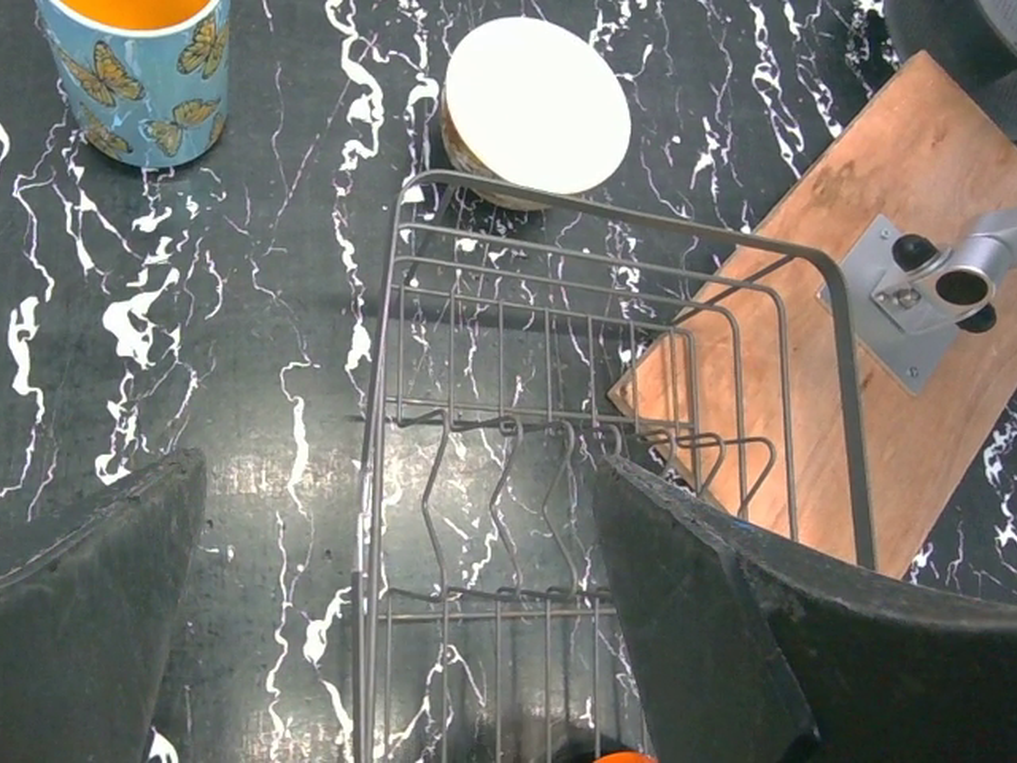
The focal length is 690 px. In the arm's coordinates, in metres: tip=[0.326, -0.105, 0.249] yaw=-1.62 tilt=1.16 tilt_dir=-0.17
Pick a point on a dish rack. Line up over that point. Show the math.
Dish rack: at (520, 318)
Spot straight below the gripper: (289, 534)
Error right in the picture ≈ 0.137 m
Error up in the picture ≈ 0.134 m
Picture right, in the arm's axes = (cos(yaw), sin(yaw)) = (cos(-1.62), sin(-1.62)) = (-0.049, -0.999)
Picture up, in the arm's axes = (-sin(yaw), cos(yaw)) = (0.999, -0.049)
Move = error right * picture right + error up * picture up = 0.137 * (-0.049, -0.999) + 0.134 * (0.999, -0.049) = (0.127, -0.143) m
Target = tip + move = (0.326, -0.105) + (0.127, -0.143) = (0.453, -0.248) m
Length of the move = sqrt(0.127^2 + (-0.143)^2) = 0.191 m
Lined up already (within 0.02 m)? 0.191 >= 0.02, so no
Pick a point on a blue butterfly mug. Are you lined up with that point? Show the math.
Blue butterfly mug: at (140, 48)
Spot straight below the gripper: (289, 534)
Error right in the picture ≈ -0.084 m
Error up in the picture ≈ 0.196 m
Picture right, in the arm's axes = (cos(yaw), sin(yaw)) = (cos(-1.62), sin(-1.62)) = (-0.049, -0.999)
Picture up, in the arm's axes = (-sin(yaw), cos(yaw)) = (0.999, -0.049)
Move = error right * picture right + error up * picture up = -0.084 * (-0.049, -0.999) + 0.196 * (0.999, -0.049) = (0.200, 0.074) m
Target = tip + move = (0.326, -0.105) + (0.200, 0.074) = (0.526, -0.031) m
Length of the move = sqrt(0.200^2 + 0.074^2) = 0.213 m
Lined up (within 0.02 m)? 0.213 >= 0.02, so no
